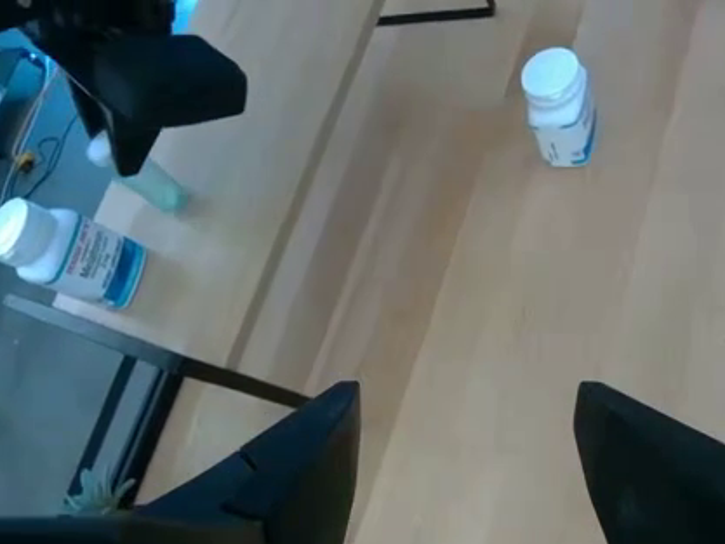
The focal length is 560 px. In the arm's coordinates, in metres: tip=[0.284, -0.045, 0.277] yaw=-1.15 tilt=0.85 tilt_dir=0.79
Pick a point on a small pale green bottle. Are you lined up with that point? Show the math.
Small pale green bottle: at (153, 183)
Where the gripper would land if lowered vertically: (607, 523)
Offset right in the image ≈ -0.257 m
Offset up in the image ≈ 0.218 m
Image right, in the arm's axes = (cos(yaw), sin(yaw)) = (cos(-1.15), sin(-1.15)) = (0.408, -0.913)
Image up, in the arm's axes = (-sin(yaw), cos(yaw)) = (0.913, 0.408)
Move = offset right × image right + offset up × image up = -0.257 × (0.408, -0.913) + 0.218 × (0.913, 0.408) = (0.094, 0.324) m
Goal = tip + move = (0.284, -0.045) + (0.094, 0.324) = (0.378, 0.279) m
Distance to move = √(0.094² + 0.324²) = 0.337 m
Lined up (within 0.02 m)? 0.337 ≥ 0.02, so no
